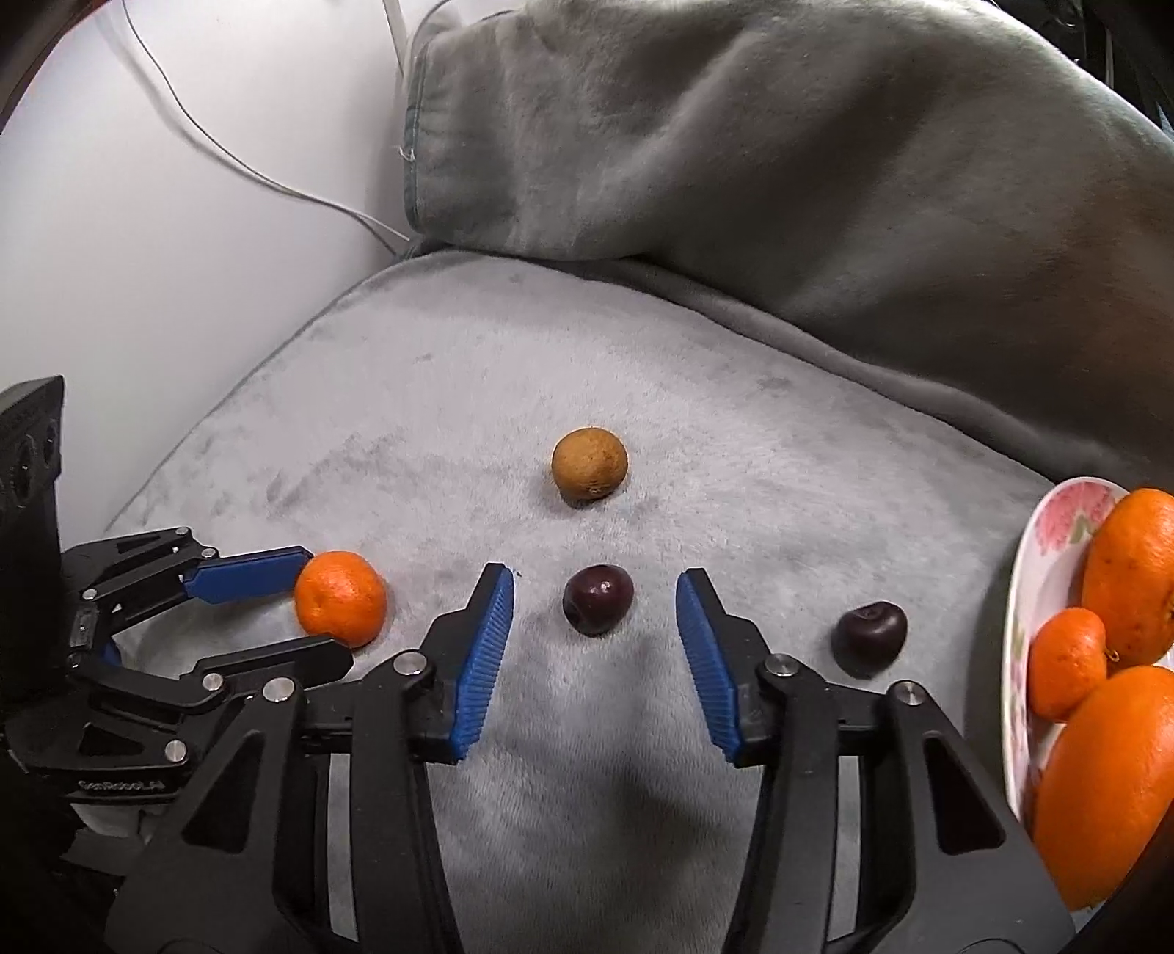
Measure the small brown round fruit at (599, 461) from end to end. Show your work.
True span ≈ 2.8 cm
Edges: (552, 471), (626, 456)
Apparent span = √((626 − 552)² + (471 − 456)²) = 76 px
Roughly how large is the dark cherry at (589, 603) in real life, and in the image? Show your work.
True span ≈ 2.4 cm
Edges: (567, 618), (630, 577)
Apparent span = √((630 − 567)² + (618 − 577)²) = 75 px
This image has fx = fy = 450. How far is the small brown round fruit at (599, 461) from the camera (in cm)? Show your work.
Distance = focal length × true span ÷ apparent span = 450 × 2.8 ÷ 76 = 16.6 cm
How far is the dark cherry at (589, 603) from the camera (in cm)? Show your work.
Distance = focal length × true span ÷ apparent span = 450 × 2.4 ÷ 75 = 14.4 cm
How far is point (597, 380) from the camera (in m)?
0.214
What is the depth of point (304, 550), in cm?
15.9
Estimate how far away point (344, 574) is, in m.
0.138
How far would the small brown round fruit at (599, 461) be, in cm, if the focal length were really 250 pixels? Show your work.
Distance = focal length × true span ÷ apparent span = 250 × 2.8 ÷ 76 = 9.2 cm
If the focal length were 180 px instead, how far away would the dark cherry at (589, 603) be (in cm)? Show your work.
Distance = focal length × true span ÷ apparent span = 180 × 2.4 ÷ 75 = 5.8 cm
